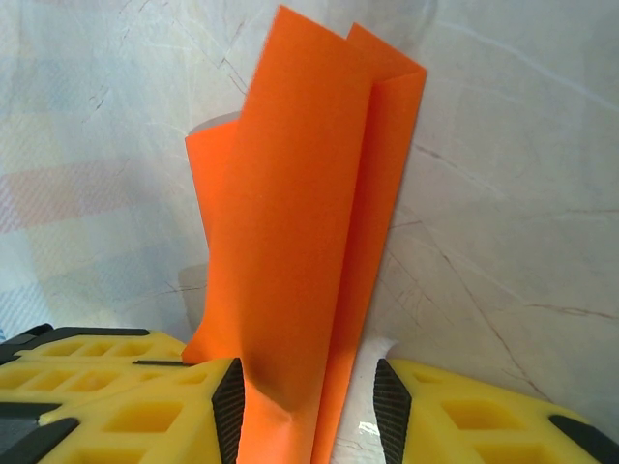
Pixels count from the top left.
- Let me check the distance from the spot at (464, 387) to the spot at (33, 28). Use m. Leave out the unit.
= 0.222
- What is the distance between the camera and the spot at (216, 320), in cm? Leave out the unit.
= 9.8
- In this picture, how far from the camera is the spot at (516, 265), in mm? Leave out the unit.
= 66
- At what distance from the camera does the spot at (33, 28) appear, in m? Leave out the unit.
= 0.173
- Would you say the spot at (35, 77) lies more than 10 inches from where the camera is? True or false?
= False
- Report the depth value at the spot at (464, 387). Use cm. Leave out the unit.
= 7.2
